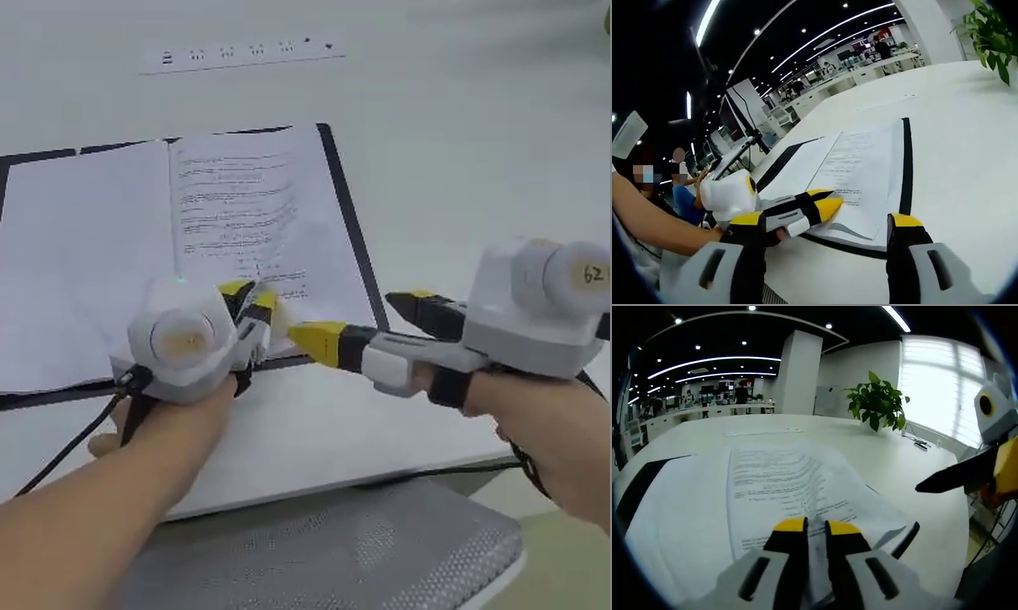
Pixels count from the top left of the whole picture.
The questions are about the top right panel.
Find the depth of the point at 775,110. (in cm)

Looks like 336.6 centimetres.

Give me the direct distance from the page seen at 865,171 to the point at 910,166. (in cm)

7.8 centimetres or so.

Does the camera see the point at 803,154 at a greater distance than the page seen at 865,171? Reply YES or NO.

YES.

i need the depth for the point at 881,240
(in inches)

The camera is 4.9 inches from the point at 881,240.

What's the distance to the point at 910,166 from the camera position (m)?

About 0.193 metres.

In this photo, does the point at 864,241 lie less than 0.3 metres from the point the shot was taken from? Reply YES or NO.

YES.

